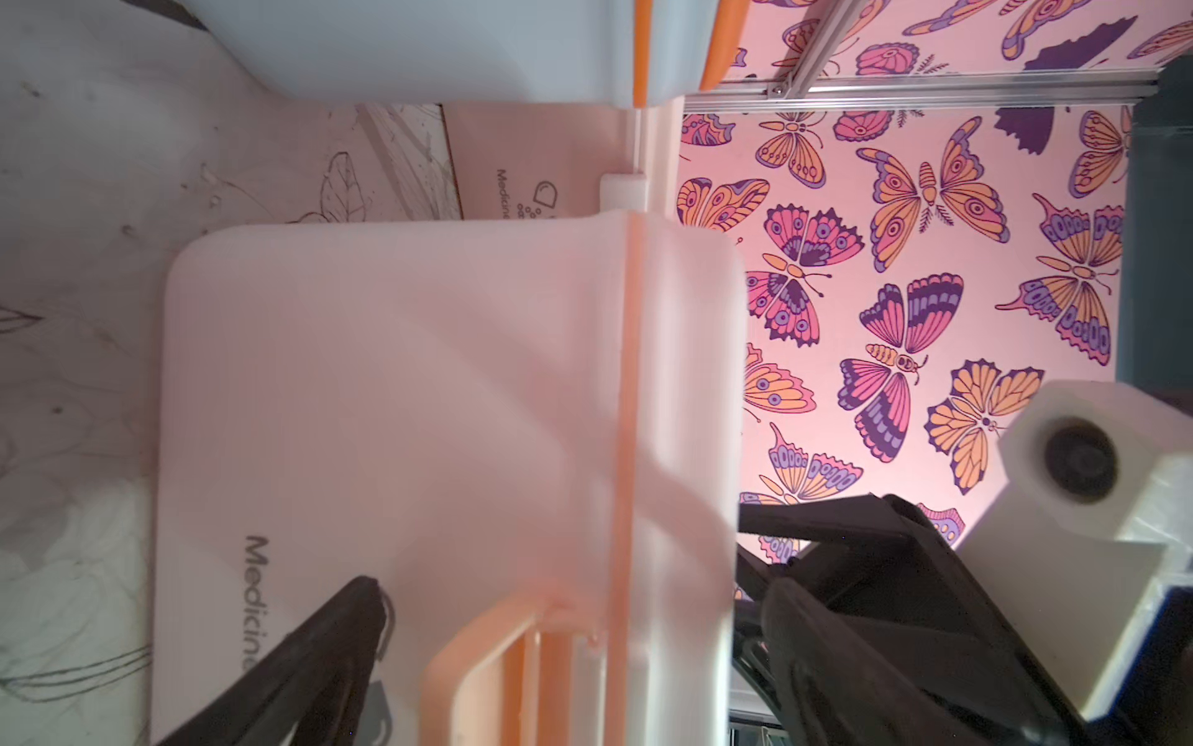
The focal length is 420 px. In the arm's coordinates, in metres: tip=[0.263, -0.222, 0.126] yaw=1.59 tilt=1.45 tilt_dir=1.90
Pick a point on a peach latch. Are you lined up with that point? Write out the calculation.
Peach latch: pixel (491, 653)
Where the gripper would land, going straight down: (321, 580)
Gap right in the picture ~ -0.022 m (measured in the arm's xy plane; from this camera angle, the point appears right of the landing spot)
Gap up in the picture ~ 0.005 m (measured in the arm's xy plane; from this camera angle, the point appears below the landing spot)
Picture right, in the arm's axes = (cos(yaw), sin(yaw)) = (cos(1.59), sin(1.59)) = (-0.019, 1.000)
Picture up, in the arm's axes = (-sin(yaw), cos(yaw)) = (-1.000, -0.019)
Move = gap right * picture right + gap up * picture up = -0.022 * (-0.019, 1.000) + 0.005 * (-1.000, -0.019) = (-0.005, -0.022) m
Target = tip + move = (0.263, -0.222) + (-0.005, -0.022) = (0.258, -0.244) m
Length of the move = sqrt((-0.005)**2 + (-0.022)**2) = 0.023 m
Lined up (within 0.02 m)? 0.023 >= 0.02, so no
